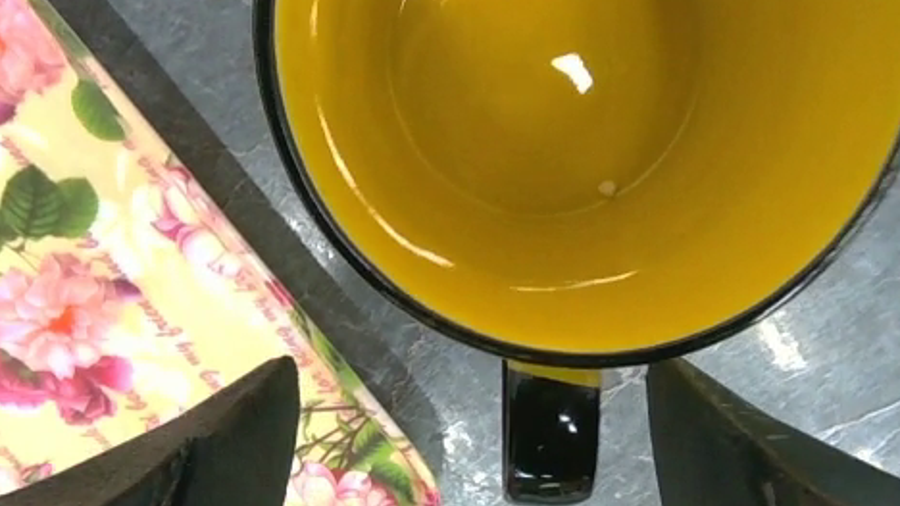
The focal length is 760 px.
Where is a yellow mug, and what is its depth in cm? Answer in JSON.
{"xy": [589, 66], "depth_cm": 16.2}
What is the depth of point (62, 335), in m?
0.188
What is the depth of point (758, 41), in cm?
12.7
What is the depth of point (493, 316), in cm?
11.1
